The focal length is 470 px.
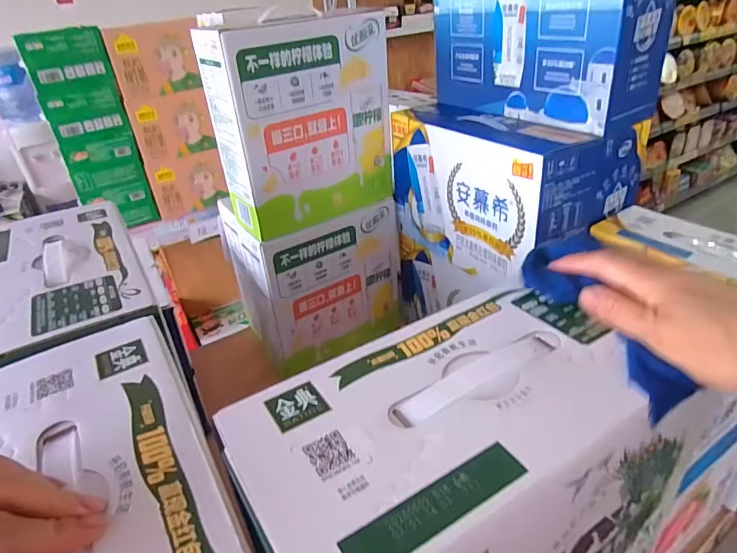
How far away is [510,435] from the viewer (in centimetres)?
23.3

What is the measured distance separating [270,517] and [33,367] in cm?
20.5

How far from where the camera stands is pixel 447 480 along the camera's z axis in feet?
0.703

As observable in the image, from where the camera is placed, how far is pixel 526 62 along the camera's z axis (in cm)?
66.6

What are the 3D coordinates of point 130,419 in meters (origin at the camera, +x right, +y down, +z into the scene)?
(-0.132, 0.079, 0.260)

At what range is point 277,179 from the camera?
723 millimetres

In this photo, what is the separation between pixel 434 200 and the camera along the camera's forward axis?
79.2 cm

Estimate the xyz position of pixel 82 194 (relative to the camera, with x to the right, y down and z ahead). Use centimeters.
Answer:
(-96.2, -27.5, 156.8)

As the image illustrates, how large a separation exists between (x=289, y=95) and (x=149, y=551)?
61.7 cm

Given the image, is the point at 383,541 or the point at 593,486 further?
the point at 593,486

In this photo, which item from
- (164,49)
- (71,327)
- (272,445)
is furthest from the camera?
(164,49)

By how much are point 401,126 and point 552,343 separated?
0.588 metres

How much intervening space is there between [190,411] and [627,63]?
0.613 m

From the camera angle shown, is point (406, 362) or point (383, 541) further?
point (406, 362)

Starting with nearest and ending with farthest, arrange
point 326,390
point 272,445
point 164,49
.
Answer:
point 272,445
point 326,390
point 164,49

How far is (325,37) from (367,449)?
62.9cm

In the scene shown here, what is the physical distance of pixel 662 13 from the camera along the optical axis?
0.570m

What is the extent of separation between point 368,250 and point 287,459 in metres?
0.674

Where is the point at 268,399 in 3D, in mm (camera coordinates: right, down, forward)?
(-57, 70, 268)

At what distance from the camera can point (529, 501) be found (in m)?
0.215

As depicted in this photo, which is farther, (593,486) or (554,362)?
(554,362)

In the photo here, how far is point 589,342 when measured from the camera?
29.0cm

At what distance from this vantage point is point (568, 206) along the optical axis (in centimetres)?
62.2
